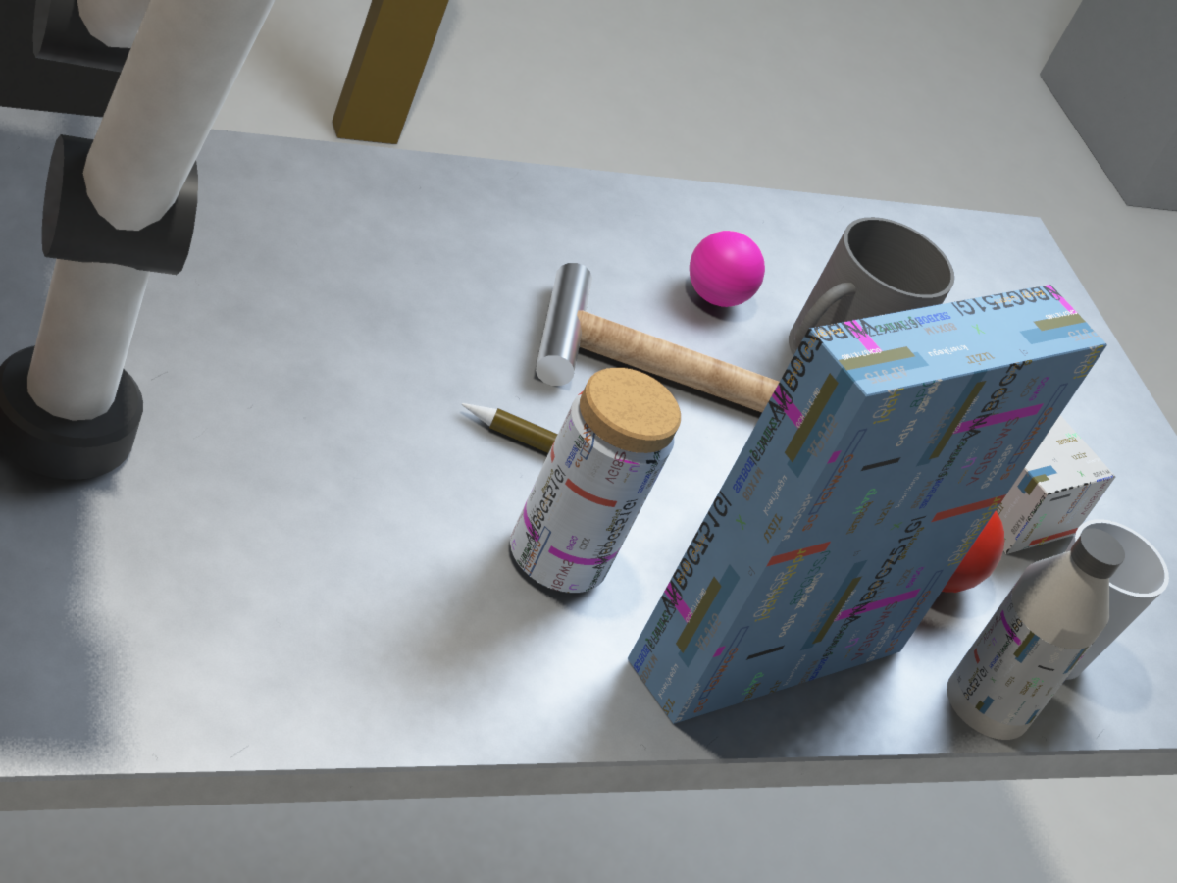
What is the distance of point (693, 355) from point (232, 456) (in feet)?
1.180

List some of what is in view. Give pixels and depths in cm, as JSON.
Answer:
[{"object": "hammer", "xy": [633, 347], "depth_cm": 153.3}, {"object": "bottle", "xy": [1036, 638], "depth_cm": 134.8}]

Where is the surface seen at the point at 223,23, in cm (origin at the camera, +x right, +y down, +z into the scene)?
(-16.6, -19.0, 99.1)

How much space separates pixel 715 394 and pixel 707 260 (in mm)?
113

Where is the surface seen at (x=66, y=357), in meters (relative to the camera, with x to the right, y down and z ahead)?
(-0.298, -0.048, 1.242)

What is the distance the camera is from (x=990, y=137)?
11.963 ft

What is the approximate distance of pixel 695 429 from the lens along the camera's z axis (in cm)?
152.5

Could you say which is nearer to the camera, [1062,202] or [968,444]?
[968,444]

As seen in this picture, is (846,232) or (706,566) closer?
(706,566)

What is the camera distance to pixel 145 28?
3.382 ft

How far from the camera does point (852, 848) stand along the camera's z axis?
239.4 centimetres

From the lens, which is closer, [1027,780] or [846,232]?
[846,232]

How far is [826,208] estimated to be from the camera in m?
1.790

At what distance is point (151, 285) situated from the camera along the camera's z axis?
1.436 metres

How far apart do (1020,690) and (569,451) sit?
33.1 centimetres

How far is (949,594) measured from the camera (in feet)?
4.898

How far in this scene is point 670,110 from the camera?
335.8 centimetres

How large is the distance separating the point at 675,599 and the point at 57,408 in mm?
379
